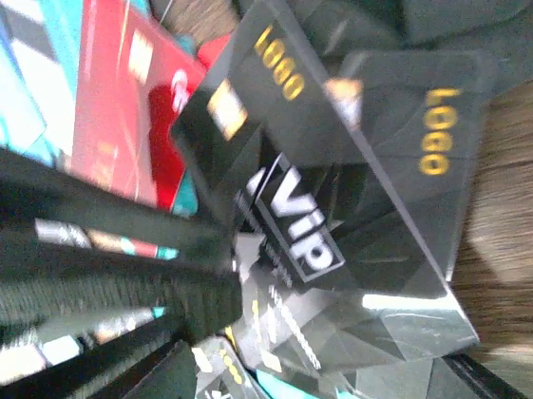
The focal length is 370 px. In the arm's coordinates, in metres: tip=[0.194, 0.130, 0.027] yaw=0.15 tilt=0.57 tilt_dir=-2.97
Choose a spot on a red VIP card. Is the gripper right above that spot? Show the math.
Red VIP card: pixel (138, 80)
Where the gripper would land: (330, 336)
Error right in the image ~ -0.067 m
Error up in the image ~ 0.064 m
Image right, in the arm's axes = (cos(yaw), sin(yaw)) = (cos(0.15), sin(0.15)) = (0.989, 0.149)
Image up, in the arm's axes = (-sin(yaw), cos(yaw)) = (-0.149, 0.989)
Move = error right * image right + error up * image up = -0.067 * (0.989, 0.149) + 0.064 * (-0.149, 0.989) = (-0.076, 0.053) m
Target = tip + move = (0.194, 0.130) + (-0.076, 0.053) = (0.118, 0.183) m
Length of the move = sqrt((-0.076)**2 + 0.053**2) = 0.093 m
Lined up (within 0.02 m)? 0.093 >= 0.02, so no
